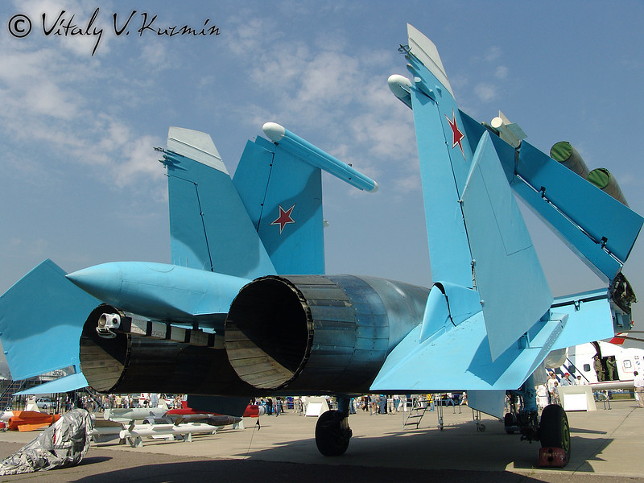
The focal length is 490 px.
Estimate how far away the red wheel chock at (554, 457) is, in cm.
564.5
